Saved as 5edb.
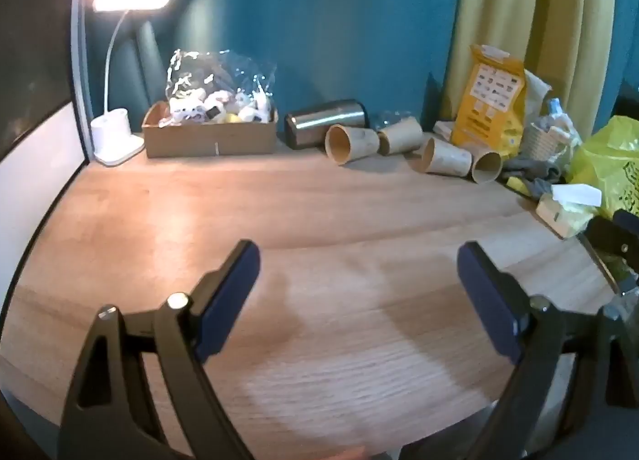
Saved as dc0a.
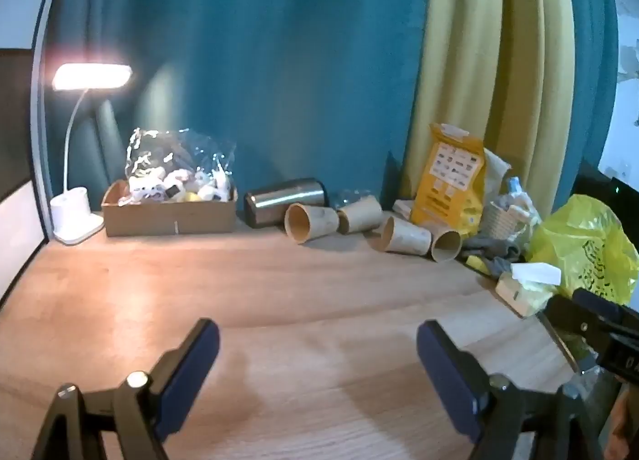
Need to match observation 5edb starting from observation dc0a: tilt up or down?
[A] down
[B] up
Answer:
[A]
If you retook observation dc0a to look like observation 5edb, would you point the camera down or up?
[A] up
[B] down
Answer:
[B]
